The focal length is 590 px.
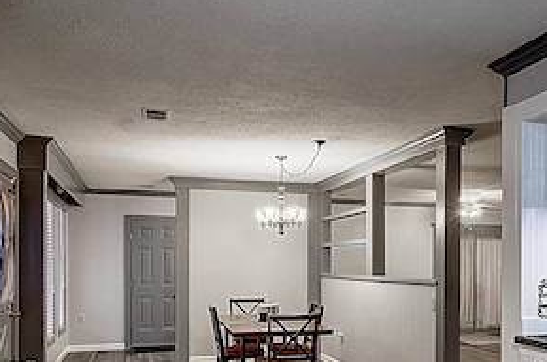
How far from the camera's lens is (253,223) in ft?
25.9

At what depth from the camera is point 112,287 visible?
8.89 m

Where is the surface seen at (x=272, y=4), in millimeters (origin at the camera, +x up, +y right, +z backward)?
(745, 5, -2715)

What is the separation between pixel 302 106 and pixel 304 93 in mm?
311

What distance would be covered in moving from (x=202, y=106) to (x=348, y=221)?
4.71 metres

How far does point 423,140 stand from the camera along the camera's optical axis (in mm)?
5234

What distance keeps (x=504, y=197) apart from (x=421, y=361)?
8.10ft

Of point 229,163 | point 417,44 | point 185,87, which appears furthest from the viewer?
point 229,163

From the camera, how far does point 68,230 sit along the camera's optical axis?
877 cm

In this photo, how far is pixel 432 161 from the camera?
5823 millimetres

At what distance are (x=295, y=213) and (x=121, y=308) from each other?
11.5ft

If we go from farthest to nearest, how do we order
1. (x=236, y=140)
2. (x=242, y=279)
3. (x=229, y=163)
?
(x=242, y=279), (x=229, y=163), (x=236, y=140)

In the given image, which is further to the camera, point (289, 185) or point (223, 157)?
point (289, 185)

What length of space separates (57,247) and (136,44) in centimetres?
521

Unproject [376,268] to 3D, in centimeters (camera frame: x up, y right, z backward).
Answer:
(-94, 110, -619)

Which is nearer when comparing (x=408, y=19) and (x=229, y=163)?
(x=408, y=19)

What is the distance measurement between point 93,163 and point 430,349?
13.5 ft

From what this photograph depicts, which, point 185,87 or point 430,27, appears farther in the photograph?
point 185,87

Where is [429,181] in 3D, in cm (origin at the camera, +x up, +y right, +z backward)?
(-3, 209, -790)

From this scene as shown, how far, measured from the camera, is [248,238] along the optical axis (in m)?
7.85

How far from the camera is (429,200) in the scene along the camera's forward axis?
30.0 feet

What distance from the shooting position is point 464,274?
36.2 feet

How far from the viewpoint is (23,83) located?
3889 millimetres
